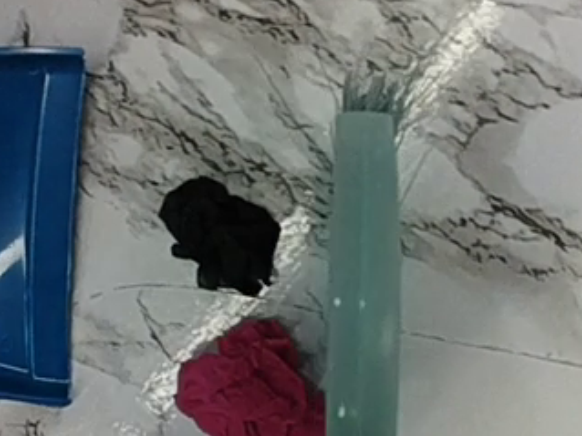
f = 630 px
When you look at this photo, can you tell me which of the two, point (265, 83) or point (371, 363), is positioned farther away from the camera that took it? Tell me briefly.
That would be point (265, 83).

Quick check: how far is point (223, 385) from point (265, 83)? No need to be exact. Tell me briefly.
Just about 10 centimetres.

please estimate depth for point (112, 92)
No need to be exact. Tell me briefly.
It's roughly 22 centimetres from the lens.

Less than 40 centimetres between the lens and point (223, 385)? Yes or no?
yes

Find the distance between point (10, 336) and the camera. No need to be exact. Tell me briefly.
Point (10, 336) sits about 22 centimetres away.

